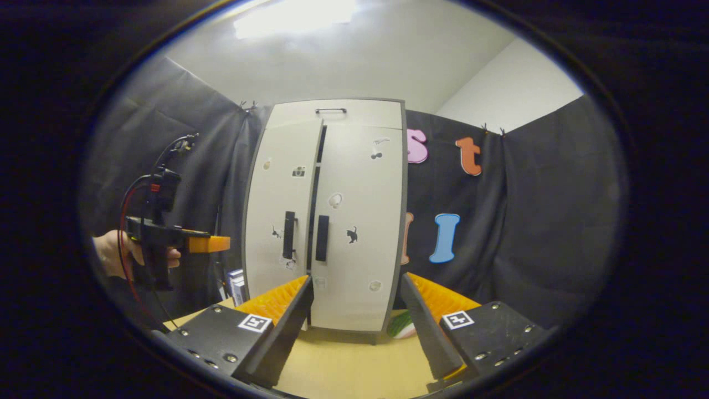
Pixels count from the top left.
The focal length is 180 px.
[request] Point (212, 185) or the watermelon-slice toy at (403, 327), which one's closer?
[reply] The watermelon-slice toy at (403, 327), it seems.
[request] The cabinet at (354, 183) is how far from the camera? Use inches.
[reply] 21.2 in.
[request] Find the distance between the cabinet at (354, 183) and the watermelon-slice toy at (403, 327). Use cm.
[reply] My estimate is 71.7 cm.
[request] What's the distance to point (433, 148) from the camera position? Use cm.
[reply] I'd estimate 92.0 cm.
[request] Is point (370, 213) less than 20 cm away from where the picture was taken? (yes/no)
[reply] no
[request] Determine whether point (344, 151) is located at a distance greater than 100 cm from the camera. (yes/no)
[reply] no
